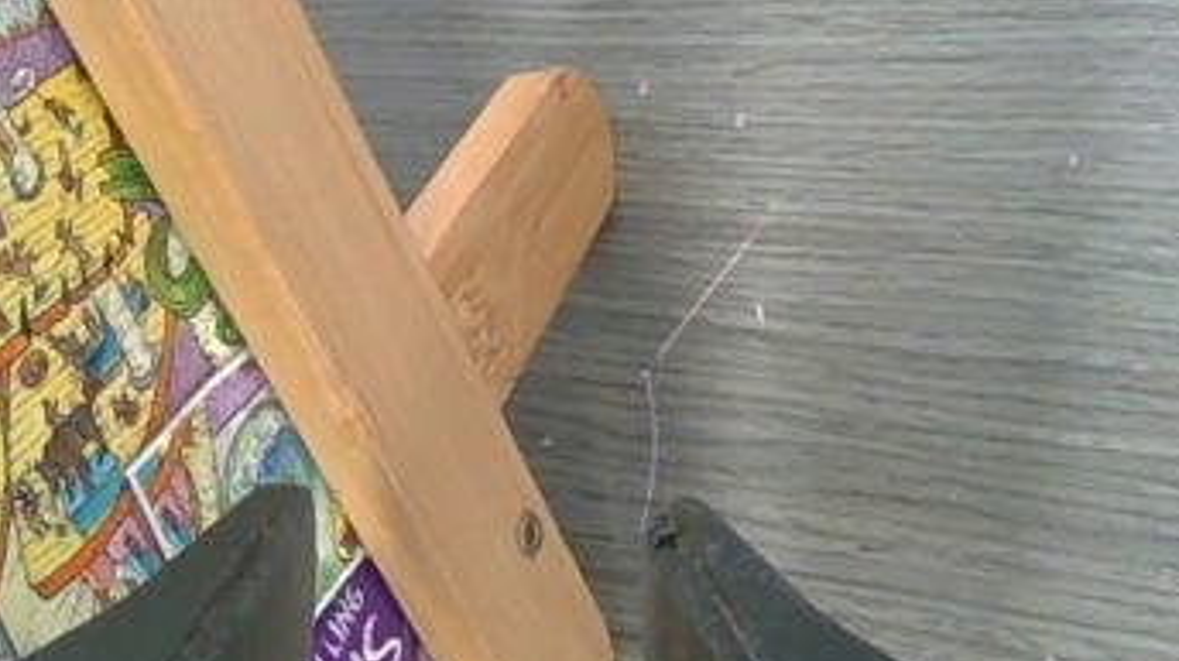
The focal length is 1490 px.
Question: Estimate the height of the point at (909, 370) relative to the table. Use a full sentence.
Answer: Relative to the table, the height of the point at (909, 370) is 0.0 centimetres.

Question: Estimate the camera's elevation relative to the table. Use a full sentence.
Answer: The lens's height over the table is 24.4 centimetres.

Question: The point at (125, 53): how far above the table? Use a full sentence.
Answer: The point at (125, 53) is 12.2 centimetres above the table.

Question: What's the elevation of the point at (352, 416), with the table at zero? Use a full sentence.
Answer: Measured up from the table, the point at (352, 416) is at 8.0 centimetres.

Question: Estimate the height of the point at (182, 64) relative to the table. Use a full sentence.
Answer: Relative to the table, the height of the point at (182, 64) is 11.6 centimetres.

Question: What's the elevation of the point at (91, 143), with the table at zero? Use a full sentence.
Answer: Measured up from the table, the point at (91, 143) is at 11.8 centimetres.

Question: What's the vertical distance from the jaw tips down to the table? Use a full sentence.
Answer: To bring its tips level with the table, the hand must descend 11.6 centimetres.

